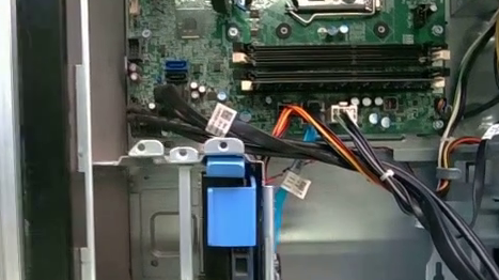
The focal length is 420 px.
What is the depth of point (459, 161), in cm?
29.6
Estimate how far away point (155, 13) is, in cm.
32.0
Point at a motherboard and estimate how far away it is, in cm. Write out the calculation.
Pixel: (261, 16)
Edges: (127, 28), (445, 28)
Size in pixels = 445 - 127 = 318 px
True size: about 24.2 cm
Depth = focal length * true size / size in pixels = 420 * 24.2 / 318 = 32.0 cm
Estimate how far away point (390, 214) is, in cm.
34.5
